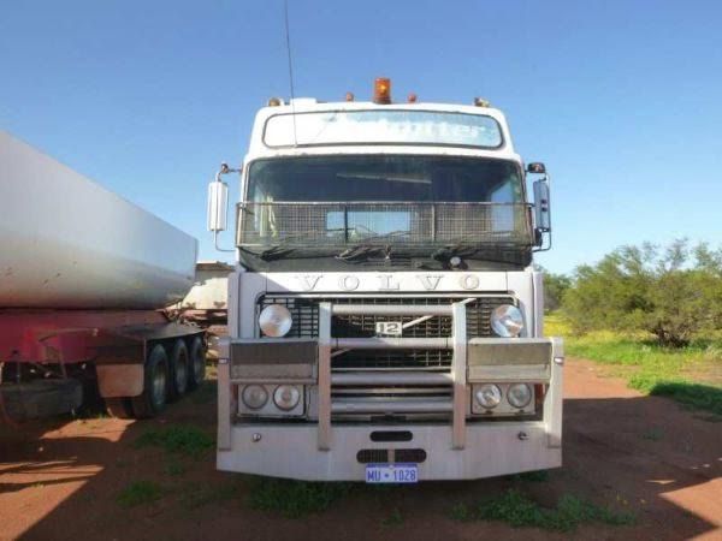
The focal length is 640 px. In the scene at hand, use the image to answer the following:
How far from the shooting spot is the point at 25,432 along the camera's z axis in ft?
26.0

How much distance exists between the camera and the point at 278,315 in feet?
15.4

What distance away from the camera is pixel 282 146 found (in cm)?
546

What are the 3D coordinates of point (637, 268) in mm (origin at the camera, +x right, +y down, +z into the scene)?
(8559, -56, 19859)

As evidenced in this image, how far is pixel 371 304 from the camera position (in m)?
4.70

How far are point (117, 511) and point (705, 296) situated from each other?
677 inches

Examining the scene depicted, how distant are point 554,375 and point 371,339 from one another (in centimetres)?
131

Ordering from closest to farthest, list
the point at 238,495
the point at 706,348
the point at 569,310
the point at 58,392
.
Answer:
the point at 238,495 < the point at 58,392 < the point at 706,348 < the point at 569,310

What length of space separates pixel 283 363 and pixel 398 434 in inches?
36.8

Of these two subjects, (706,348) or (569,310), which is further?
(569,310)

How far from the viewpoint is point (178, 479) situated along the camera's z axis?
5.85m

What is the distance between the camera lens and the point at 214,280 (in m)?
15.2

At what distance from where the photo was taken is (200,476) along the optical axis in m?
5.92

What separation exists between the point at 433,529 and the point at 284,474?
44.8 inches

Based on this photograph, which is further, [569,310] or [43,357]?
[569,310]

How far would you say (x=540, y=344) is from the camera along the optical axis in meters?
4.53

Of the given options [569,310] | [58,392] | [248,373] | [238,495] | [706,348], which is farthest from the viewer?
[569,310]

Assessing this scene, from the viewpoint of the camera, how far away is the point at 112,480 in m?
5.85

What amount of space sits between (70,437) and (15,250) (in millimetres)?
3136

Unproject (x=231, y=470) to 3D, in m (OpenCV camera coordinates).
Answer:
(-0.89, 1.38, 4.42)

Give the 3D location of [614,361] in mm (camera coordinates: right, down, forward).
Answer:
(6807, 2441, 17219)

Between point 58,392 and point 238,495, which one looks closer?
point 238,495

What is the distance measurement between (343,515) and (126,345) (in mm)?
4186
